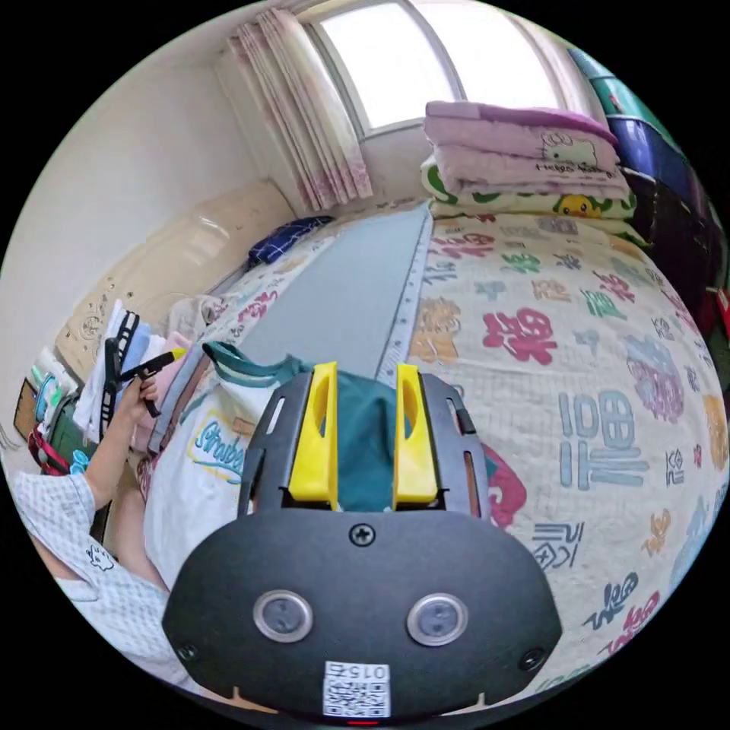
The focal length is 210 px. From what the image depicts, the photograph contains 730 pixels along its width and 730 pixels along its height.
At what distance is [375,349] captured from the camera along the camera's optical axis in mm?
365

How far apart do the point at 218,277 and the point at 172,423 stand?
3.522 feet

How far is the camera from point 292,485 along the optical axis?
0.060 meters

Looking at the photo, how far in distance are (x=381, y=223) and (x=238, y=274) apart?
97.9 cm

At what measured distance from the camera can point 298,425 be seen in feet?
0.261

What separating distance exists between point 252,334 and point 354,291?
0.314 metres

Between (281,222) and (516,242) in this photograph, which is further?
(281,222)

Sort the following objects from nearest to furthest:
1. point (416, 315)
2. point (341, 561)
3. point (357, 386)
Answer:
point (341, 561), point (357, 386), point (416, 315)

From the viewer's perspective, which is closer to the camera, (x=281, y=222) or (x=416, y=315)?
(x=416, y=315)

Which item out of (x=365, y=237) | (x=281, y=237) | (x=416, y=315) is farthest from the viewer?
(x=281, y=237)

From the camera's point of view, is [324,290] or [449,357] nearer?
[449,357]

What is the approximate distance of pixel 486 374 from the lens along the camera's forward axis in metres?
0.275

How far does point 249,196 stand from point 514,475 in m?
2.045

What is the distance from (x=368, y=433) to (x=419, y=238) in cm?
65.4

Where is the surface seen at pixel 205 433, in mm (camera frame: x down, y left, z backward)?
(131, 330, -370)

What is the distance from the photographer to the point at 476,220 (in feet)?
2.020

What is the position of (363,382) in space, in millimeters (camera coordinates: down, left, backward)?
(17, -2, -311)

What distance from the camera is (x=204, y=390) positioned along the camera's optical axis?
51.6 centimetres

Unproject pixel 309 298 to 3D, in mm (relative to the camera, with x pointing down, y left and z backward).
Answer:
(-200, 149, -567)

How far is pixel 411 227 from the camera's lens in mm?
709

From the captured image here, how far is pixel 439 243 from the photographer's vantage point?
56.6cm

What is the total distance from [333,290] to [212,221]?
51.62 inches

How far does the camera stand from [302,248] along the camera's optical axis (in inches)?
41.36
